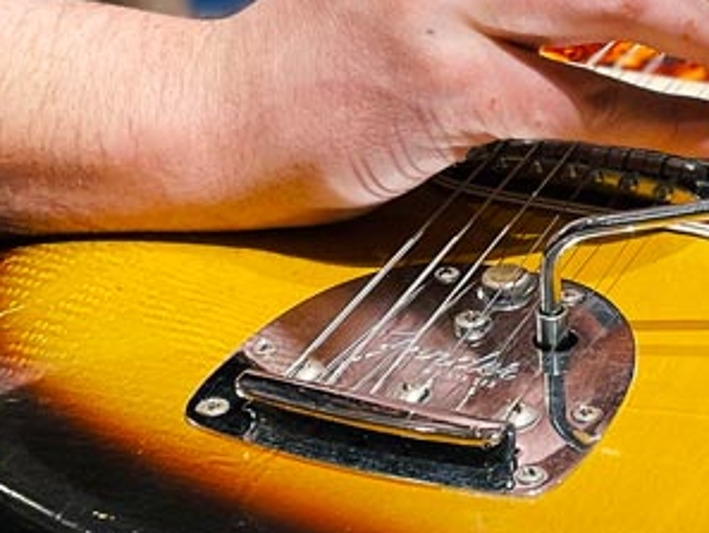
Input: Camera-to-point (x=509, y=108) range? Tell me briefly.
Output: Close to 608 millimeters.
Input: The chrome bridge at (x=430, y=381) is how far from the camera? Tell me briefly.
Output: It's roughly 586 millimeters from the lens.
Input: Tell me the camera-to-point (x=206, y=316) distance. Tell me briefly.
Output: It's roughly 618 millimeters from the lens.
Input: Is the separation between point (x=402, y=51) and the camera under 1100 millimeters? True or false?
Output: True
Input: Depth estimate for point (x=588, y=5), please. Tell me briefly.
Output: Maybe 596 millimeters.
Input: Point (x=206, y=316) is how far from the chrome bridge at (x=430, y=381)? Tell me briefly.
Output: About 65 millimeters apart.
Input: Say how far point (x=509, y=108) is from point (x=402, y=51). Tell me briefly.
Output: Around 30 millimeters, point to point.
